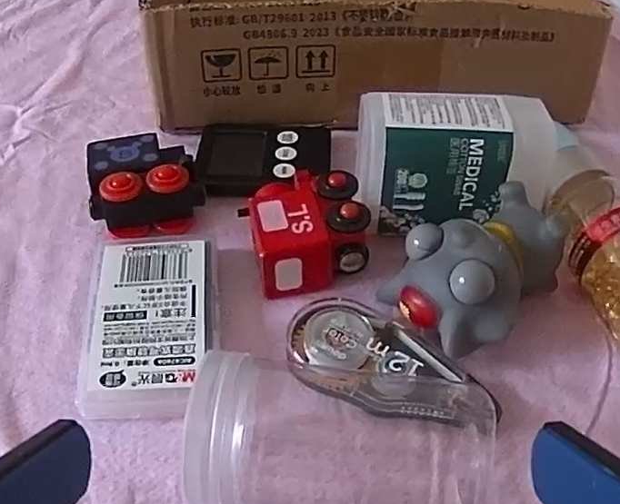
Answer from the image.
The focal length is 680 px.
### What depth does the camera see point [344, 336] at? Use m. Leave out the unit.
0.258

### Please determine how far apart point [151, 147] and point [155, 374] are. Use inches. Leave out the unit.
4.7

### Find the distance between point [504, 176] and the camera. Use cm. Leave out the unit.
28.2

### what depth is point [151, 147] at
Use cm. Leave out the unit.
31.4

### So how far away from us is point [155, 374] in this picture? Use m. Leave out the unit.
0.243

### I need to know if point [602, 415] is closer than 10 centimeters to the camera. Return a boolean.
False

